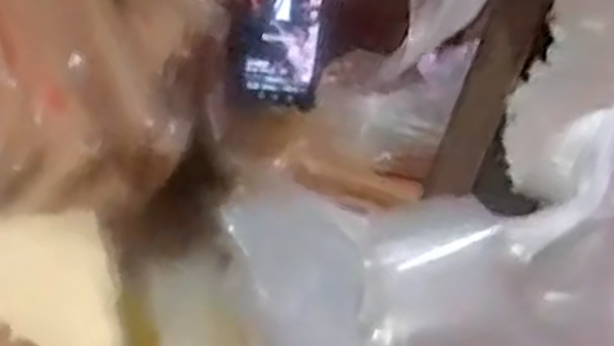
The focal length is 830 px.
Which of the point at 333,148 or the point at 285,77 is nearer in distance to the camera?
the point at 333,148

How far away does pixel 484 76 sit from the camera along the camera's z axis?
366mm

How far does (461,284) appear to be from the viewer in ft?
0.973

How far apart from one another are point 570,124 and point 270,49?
0.527 m

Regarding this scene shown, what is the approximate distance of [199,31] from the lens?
700 millimetres

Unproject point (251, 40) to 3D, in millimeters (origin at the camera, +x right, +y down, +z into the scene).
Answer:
(-56, -125, 808)

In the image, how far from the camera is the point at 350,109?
746 mm

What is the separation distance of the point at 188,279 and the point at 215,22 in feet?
0.746

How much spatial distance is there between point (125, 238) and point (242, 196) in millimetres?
105

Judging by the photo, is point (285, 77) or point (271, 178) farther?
point (285, 77)

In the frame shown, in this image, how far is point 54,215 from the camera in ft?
1.988

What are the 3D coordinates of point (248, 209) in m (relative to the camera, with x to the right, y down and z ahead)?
(-0.049, 0.030, 0.684)

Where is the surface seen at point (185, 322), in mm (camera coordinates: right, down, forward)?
(-91, 111, 609)

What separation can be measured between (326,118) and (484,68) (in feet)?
1.284

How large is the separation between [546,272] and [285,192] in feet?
1.271

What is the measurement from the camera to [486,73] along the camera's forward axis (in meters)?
0.365

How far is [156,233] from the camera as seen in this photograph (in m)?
0.671

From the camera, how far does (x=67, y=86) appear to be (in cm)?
64.9

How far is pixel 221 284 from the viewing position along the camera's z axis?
60.9 centimetres
